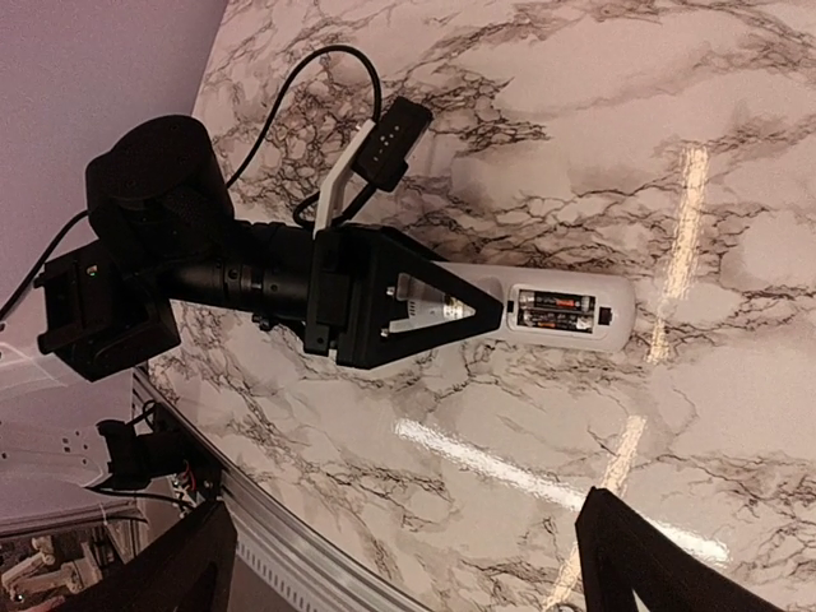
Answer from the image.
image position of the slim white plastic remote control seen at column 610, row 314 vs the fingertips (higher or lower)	higher
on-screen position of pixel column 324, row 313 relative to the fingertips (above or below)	above
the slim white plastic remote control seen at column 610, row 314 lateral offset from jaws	0.12 m right
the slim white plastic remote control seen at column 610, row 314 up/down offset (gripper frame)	0.02 m down
